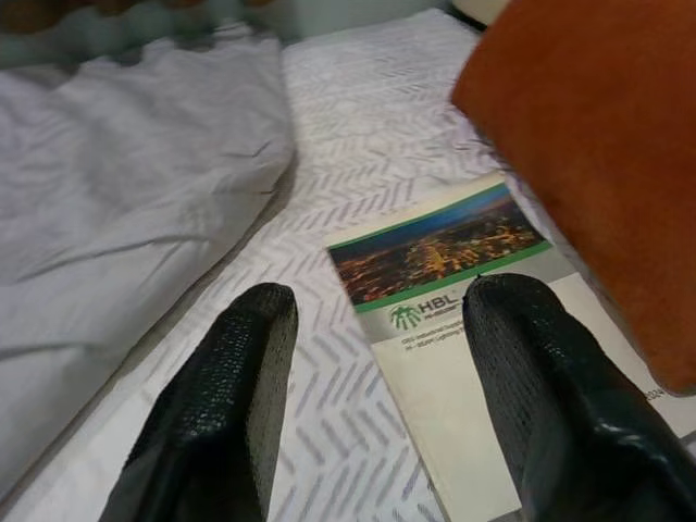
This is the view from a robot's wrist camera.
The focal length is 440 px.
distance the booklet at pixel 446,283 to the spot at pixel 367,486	19cm.
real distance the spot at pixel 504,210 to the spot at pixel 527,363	41cm.
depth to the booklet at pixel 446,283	40cm.
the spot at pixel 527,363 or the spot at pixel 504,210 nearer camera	The spot at pixel 527,363.
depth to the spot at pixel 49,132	70cm.
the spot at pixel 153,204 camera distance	44cm.
